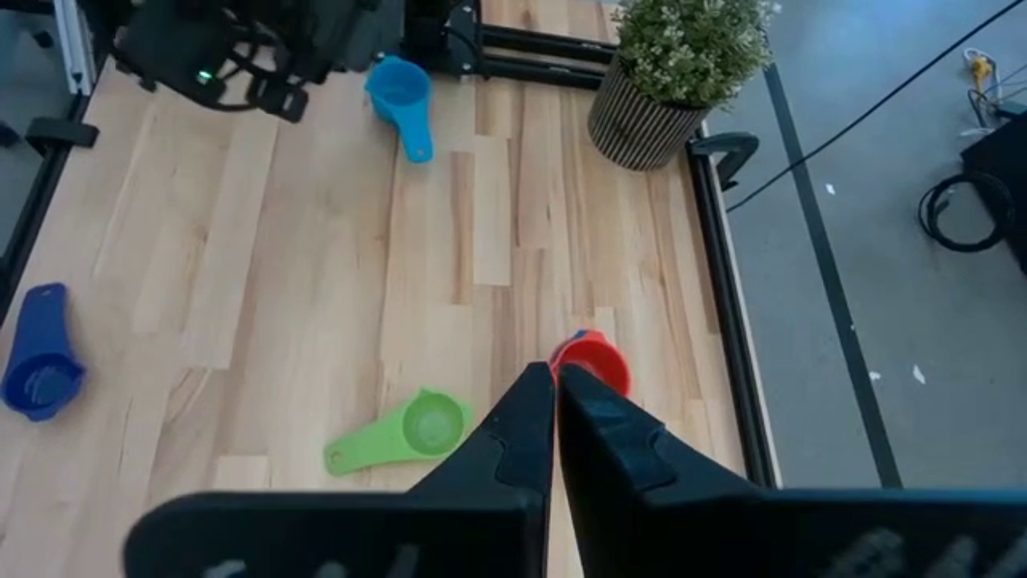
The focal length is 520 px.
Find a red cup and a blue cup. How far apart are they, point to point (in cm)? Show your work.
Red cup: pixel (586, 350), depth: about 50.9 cm
Blue cup: pixel (397, 87), depth: about 62.2 cm
Gap across the image: about 36.9 cm
Depth gap = 62.2 - 50.9 = 11.3 cm
Total distance = sqrt(gap across the image^2 + depth gap^2) = sqrt(36.9^2 + 11.3^2) = 38.6 cm
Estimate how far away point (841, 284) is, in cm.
186.9
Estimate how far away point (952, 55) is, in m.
2.64
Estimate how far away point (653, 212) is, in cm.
66.9
